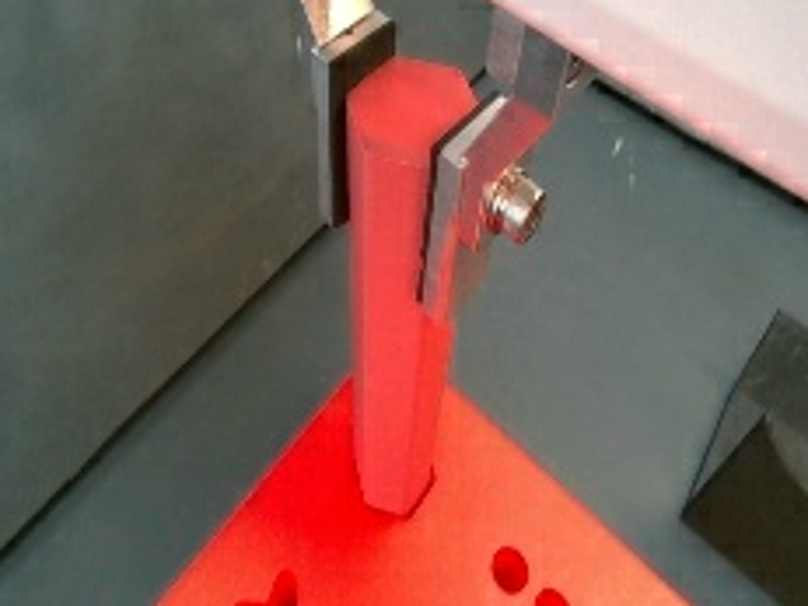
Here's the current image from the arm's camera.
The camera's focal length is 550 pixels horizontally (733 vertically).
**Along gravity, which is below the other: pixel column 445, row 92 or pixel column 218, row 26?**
The one that's lower is pixel column 218, row 26.

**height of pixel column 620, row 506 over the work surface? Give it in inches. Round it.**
Pixel column 620, row 506 is 0 inches above the work surface.

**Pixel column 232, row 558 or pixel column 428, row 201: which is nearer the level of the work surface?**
The one that's lower is pixel column 232, row 558.

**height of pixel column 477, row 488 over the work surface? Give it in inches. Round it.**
Pixel column 477, row 488 is 2 inches above the work surface.

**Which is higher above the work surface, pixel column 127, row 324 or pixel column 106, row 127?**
The one that's higher is pixel column 106, row 127.

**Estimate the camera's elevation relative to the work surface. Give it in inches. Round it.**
The camera is 10 inches above the work surface.

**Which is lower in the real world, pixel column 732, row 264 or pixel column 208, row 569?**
Of pixel column 732, row 264 and pixel column 208, row 569, pixel column 732, row 264 is lower.

